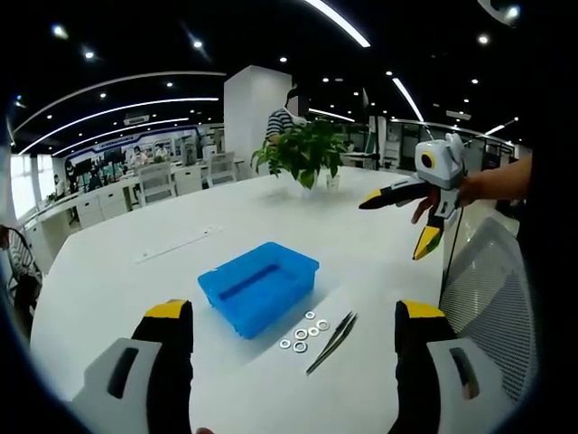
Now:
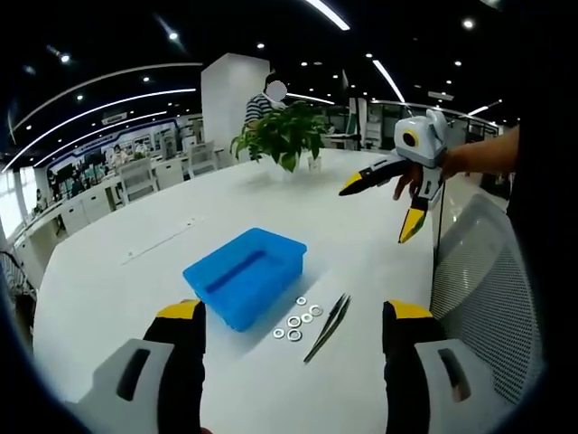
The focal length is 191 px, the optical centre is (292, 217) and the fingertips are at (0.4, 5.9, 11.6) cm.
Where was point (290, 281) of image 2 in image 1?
[301, 295]
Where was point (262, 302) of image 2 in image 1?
[272, 313]
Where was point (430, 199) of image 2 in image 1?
[446, 218]
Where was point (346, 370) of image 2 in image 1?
[347, 383]
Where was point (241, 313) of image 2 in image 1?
[251, 322]
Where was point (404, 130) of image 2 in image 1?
[422, 152]
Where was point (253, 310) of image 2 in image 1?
[263, 320]
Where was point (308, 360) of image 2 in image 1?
[310, 371]
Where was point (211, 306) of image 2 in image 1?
[222, 312]
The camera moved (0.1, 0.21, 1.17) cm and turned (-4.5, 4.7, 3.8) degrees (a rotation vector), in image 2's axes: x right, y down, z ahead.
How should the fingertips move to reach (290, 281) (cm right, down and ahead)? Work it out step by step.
In image 1: (301, 295)
Lens distortion: small
Corrected for the turn = (301, 295) rotated by (4.5, -4.7, -3.8) degrees = (290, 278)
Parallax in y = 278 − 281 = -3 px, too small to triangulate
Estimated depth ≈ 28.8 cm
Right of the camera ≈ -0.4 cm
Down from the camera ≈ 10.0 cm
From the fingertips = (right, down, depth) − fingertips = (-0.4, 10.0, 28.8) − (0.4, 5.9, 11.6) = (-0.8, 4.1, 17.2) cm
If I closed now, would that point be between the fingertips? no
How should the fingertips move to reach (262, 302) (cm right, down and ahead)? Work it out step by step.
In image 1: (272, 313)
Lens distortion: small
Corrected for the turn = (272, 313) rotated by (4.5, -4.7, -3.8) degrees = (263, 297)
Parallax in y = 297 − 302 = -5 px, too small to triangulate
Estimated depth ≈ 23.6 cm
Right of the camera ≈ -4.1 cm
Down from the camera ≈ 11.3 cm
From the fingertips = (right, down, depth) − fingertips = (-4.1, 11.3, 23.6) − (0.4, 5.9, 11.6) = (-4.5, 5.4, 12.0) cm
If I closed now, would that point be between the fingertips? no
